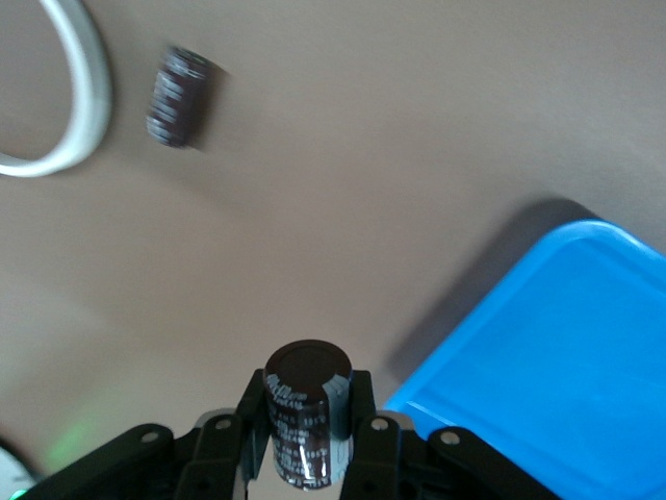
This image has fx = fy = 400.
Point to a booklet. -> I can't answer that: there isn't a booklet in the photo.
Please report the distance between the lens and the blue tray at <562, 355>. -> Around 35.3 cm.
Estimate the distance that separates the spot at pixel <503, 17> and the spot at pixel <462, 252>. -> Just about 16.4 cm.
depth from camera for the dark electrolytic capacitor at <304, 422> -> 12.8 cm or so.
